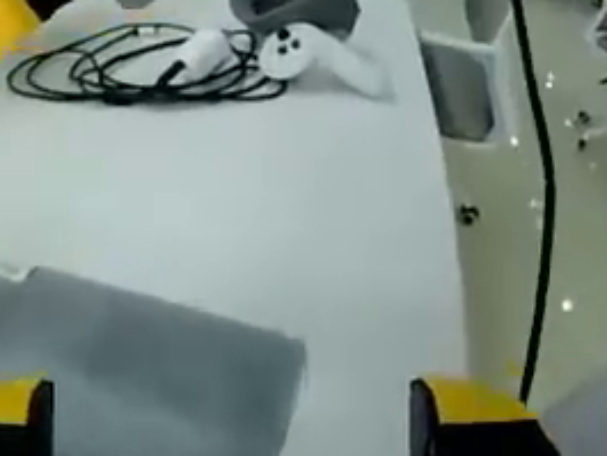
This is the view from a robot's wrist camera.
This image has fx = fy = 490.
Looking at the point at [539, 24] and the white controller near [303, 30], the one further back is the point at [539, 24].
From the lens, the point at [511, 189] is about 177.8 centimeters away.
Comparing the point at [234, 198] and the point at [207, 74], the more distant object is the point at [207, 74].
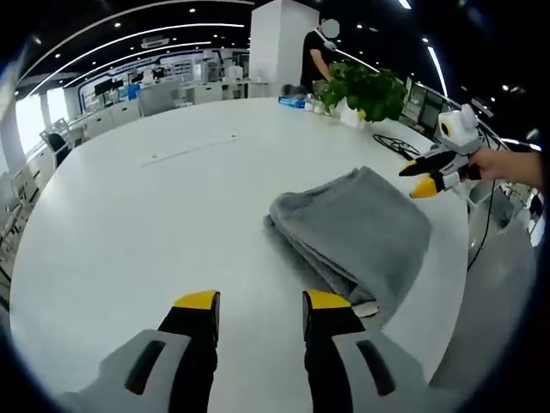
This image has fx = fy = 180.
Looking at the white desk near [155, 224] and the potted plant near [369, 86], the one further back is the potted plant.
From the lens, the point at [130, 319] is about 11.3 centimeters away.
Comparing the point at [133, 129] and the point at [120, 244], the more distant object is the point at [133, 129].
